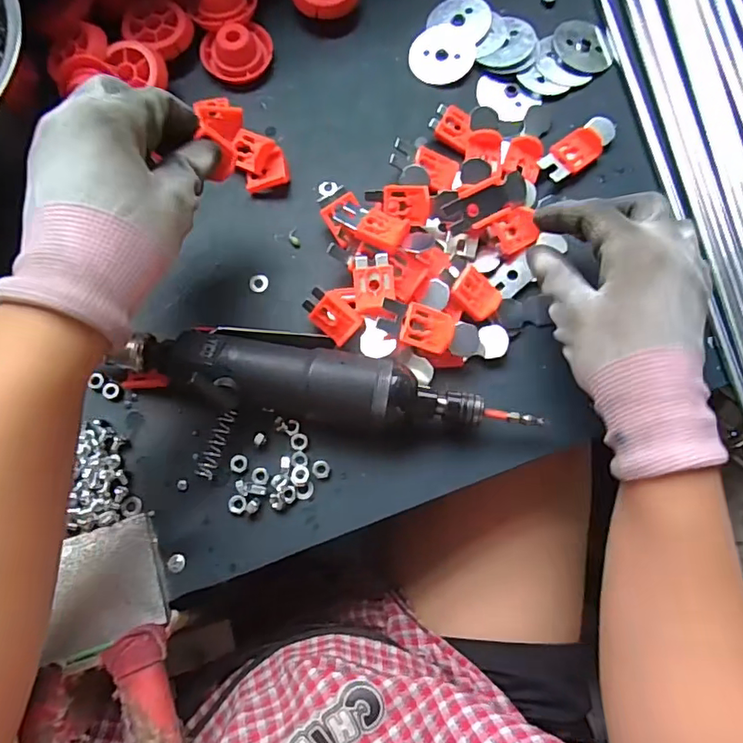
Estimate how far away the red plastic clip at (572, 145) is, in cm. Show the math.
Opposite edges: (541, 170), (610, 120)
Physical span ≈ 5.8 cm
Span in the image = √((610 − 541)² + (170 − 120)²) = 85 px
Focal length ≈ 530 px
Distance = focal length × physical span / span in the image = 530 × 5.8 / 85 = 36.2 cm
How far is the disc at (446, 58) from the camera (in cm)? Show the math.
Opposite edges: (407, 56), (476, 56)
Physical span ≈ 4.9 cm
Span in the image = 476 − 407 = 69 px
Distance = focal length × physical span / span in the image = 530 × 4.9 / 69 = 37.6 cm
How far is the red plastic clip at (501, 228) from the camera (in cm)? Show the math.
Opposite edges: (479, 236), (532, 209)
Physical span ≈ 3.9 cm
Span in the image = √((532 − 479)² + (236 − 209)²) = 59 px
Distance = focal length × physical span / span in the image = 530 × 3.9 / 59 = 35.0 cm
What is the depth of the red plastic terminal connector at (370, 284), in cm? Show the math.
Opposite edges: (375, 256), (375, 315)
Physical span ≈ 3.6 cm
Span in the image = 315 − 256 = 59 px
Distance = focal length × physical span / span in the image = 530 × 3.6 / 59 = 32.3 cm
